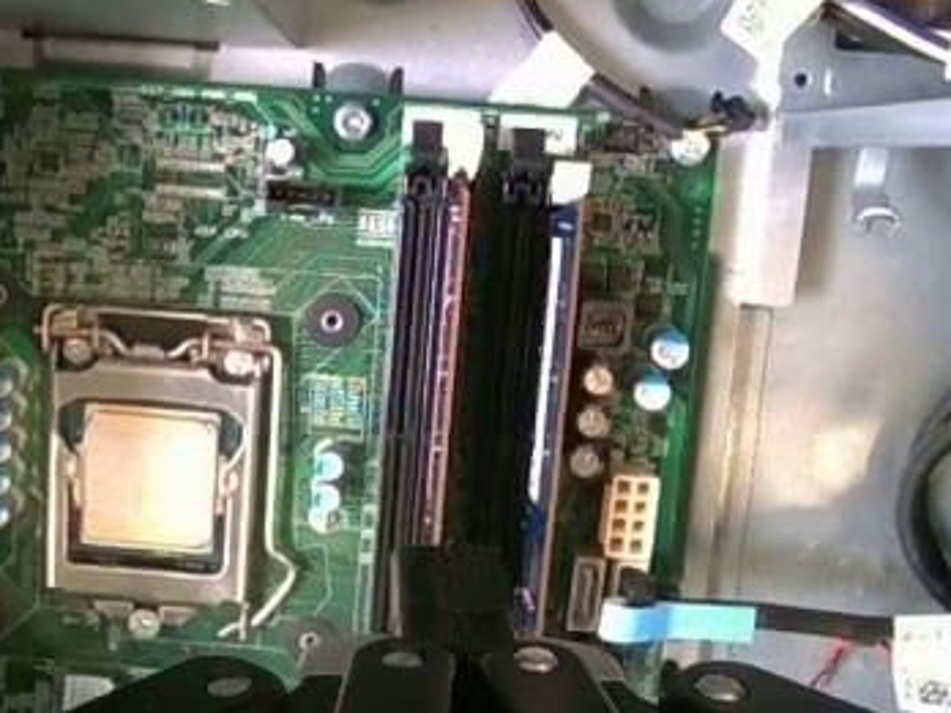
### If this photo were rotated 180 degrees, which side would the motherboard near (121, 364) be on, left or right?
right

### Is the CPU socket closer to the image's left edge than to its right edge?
yes

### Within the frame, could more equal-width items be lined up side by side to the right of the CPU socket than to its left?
yes

